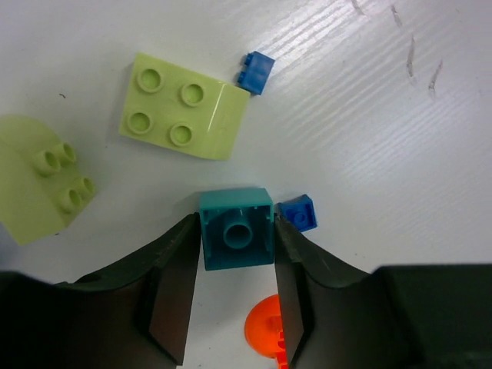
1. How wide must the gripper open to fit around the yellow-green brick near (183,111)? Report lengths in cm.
3.0
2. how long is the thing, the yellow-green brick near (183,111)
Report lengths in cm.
4.7
